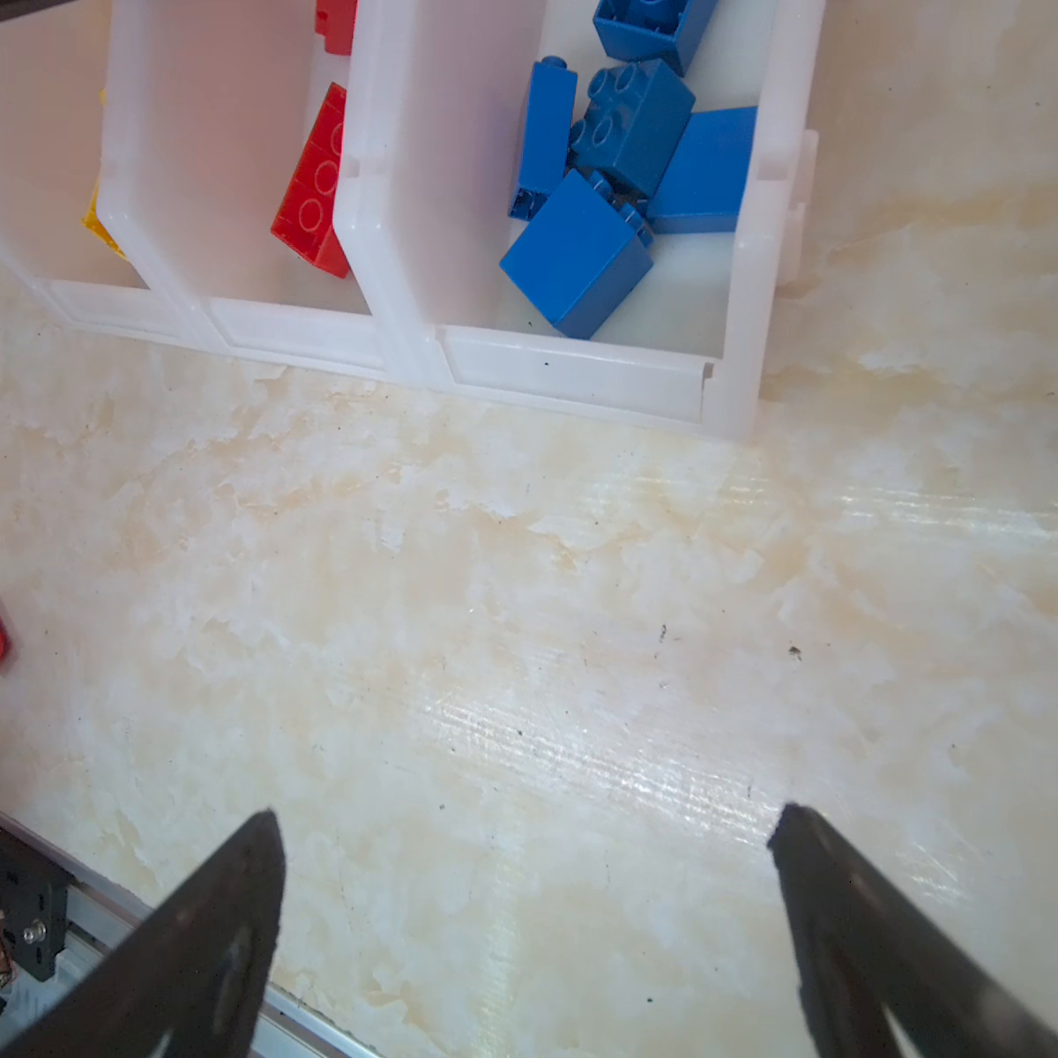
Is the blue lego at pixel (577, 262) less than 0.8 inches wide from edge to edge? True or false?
False
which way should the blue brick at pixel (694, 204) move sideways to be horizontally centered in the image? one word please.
Left
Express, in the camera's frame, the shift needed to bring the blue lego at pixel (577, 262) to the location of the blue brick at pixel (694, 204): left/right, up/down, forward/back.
1.5 inches right, then 0.7 inches up, then 0.0 inches back
